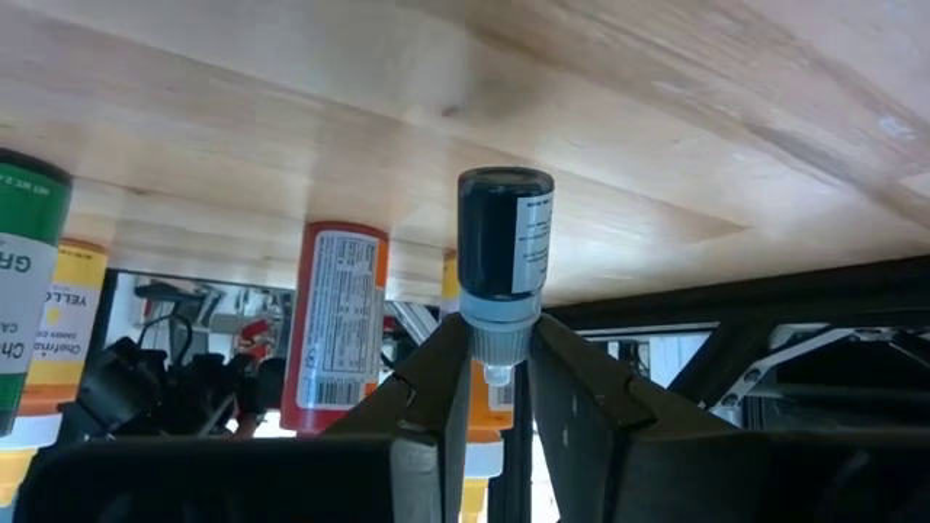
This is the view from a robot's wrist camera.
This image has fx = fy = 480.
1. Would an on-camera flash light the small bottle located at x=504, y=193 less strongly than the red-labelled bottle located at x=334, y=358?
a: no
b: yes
a: no
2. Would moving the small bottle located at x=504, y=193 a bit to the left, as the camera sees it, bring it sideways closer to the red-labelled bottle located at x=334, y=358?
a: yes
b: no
a: yes
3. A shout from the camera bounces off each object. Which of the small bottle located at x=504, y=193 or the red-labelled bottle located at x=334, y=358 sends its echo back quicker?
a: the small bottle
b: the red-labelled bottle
a: the small bottle
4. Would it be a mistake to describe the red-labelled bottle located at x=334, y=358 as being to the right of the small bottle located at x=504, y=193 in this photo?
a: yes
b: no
a: yes
